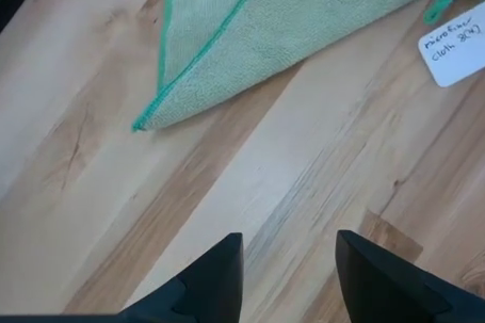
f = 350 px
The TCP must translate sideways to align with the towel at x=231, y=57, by 1.1 inches left.
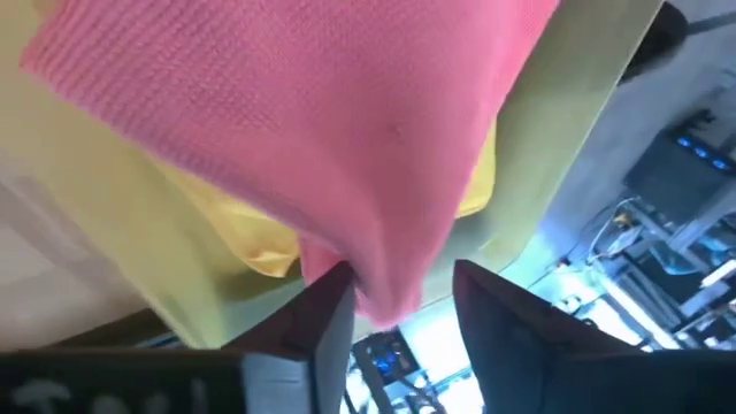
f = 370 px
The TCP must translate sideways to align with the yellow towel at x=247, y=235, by 2.9 inches left.
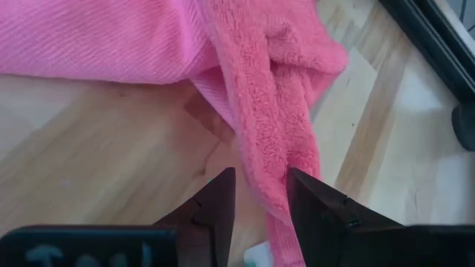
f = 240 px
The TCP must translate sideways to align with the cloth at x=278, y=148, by 0.5 inches right.
